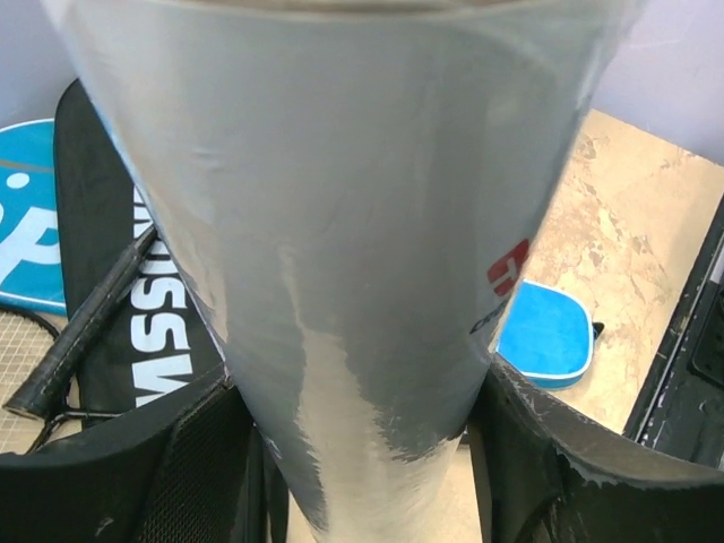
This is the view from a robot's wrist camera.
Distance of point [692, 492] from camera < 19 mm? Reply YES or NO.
NO.

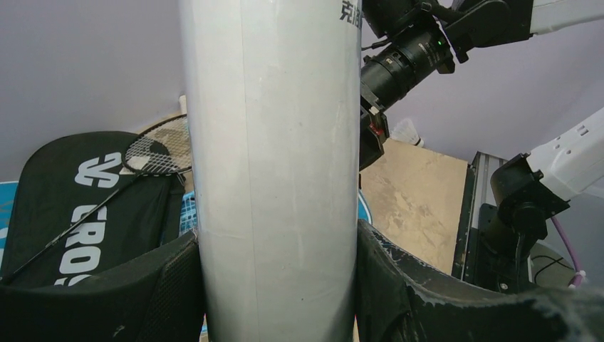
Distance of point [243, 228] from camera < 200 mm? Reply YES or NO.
YES.

